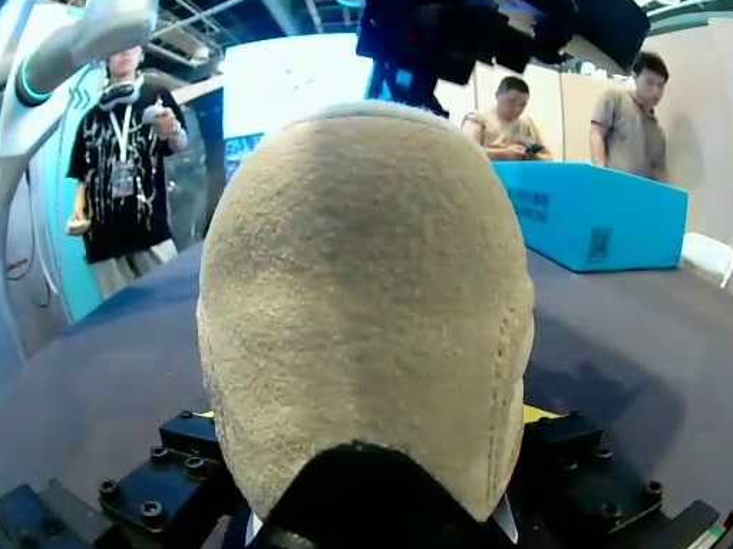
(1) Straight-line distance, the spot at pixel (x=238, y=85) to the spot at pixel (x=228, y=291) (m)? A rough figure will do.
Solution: 2.06 m.
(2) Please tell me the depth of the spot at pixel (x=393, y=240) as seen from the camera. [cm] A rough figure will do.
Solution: 5 cm.
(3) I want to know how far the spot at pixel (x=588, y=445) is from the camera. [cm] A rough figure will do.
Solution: 6 cm.
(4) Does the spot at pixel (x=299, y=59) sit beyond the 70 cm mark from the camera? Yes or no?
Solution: Yes.
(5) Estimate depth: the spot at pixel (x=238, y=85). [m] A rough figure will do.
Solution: 1.52 m.
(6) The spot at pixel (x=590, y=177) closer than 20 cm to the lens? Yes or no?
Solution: No.
